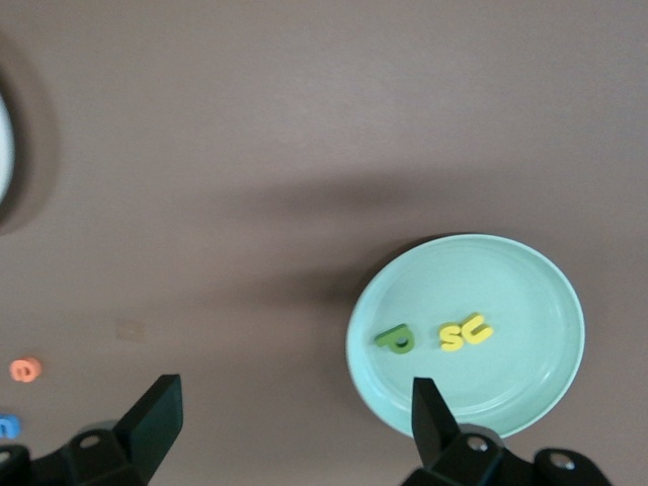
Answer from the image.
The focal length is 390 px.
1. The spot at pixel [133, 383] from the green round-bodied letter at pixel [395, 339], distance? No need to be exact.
~0.27 metres
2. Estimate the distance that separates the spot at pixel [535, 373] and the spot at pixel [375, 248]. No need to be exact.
~0.18 metres
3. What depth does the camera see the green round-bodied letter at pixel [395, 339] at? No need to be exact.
~0.35 metres
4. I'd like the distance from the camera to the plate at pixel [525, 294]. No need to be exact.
~0.34 metres
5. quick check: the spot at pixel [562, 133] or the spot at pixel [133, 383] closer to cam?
The spot at pixel [562, 133]
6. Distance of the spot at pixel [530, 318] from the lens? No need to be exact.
~0.34 metres
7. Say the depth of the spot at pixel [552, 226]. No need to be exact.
~0.33 metres
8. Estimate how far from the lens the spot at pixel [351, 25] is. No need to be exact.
~0.30 metres
